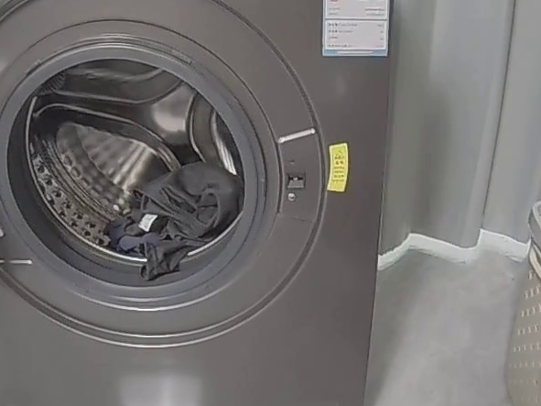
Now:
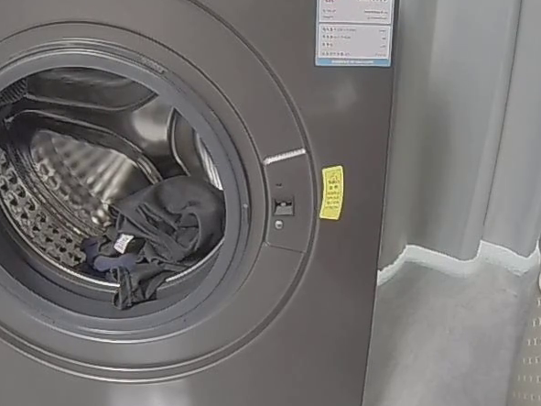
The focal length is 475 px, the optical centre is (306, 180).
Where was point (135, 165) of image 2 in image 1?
[154, 154]
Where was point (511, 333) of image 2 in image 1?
[508, 312]
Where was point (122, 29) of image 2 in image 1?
[154, 26]
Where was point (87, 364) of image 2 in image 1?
[115, 331]
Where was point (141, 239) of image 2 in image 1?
[164, 218]
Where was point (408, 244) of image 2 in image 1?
[411, 231]
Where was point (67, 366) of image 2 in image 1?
[97, 334]
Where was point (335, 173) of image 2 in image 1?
[341, 150]
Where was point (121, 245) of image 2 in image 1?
[145, 224]
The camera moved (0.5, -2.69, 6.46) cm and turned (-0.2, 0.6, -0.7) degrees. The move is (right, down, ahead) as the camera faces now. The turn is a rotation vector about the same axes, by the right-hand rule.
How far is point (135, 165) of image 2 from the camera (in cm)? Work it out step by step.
Same point in image 1: (154, 154)
Lens distortion: too large to triangulate
Estimated depth ≈ 74.4 cm
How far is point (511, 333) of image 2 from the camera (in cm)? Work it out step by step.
Same point in image 1: (508, 312)
Lens distortion: too large to triangulate
Estimated depth ≈ 96.5 cm
